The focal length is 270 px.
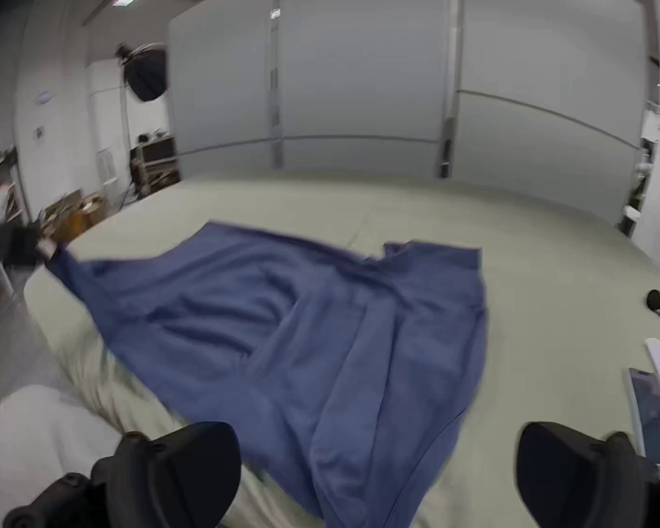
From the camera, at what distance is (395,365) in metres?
0.261

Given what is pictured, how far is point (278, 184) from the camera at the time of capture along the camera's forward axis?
0.940 m

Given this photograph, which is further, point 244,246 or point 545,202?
point 545,202

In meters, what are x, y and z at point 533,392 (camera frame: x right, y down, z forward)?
(0.211, 0.131, 0.205)

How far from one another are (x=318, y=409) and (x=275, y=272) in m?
0.238

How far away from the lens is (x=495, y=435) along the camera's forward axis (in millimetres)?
176

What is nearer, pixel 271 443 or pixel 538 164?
pixel 271 443

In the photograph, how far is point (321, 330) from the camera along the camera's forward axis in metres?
0.316

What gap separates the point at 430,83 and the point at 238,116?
1.192 meters

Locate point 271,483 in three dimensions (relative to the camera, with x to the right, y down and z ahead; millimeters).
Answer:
(-58, 180, 176)

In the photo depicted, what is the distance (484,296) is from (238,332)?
337mm

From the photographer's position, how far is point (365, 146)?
1.456 m

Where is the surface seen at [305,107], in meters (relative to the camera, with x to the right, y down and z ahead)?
(-0.171, -0.925, 1.454)

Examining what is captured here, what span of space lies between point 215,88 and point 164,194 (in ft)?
3.358

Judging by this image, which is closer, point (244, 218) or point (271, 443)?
point (271, 443)

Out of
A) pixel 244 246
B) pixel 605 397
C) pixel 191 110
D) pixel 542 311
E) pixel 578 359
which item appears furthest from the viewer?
pixel 191 110

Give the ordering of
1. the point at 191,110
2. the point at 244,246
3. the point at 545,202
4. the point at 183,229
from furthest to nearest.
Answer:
the point at 191,110 > the point at 545,202 > the point at 183,229 > the point at 244,246

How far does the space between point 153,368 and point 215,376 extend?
0.095 meters

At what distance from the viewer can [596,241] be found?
0.521 metres

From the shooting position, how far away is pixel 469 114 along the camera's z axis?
1160mm

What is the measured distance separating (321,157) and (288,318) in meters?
1.435

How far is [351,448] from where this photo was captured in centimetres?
18.9

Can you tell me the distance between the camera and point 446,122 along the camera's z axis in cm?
122.8
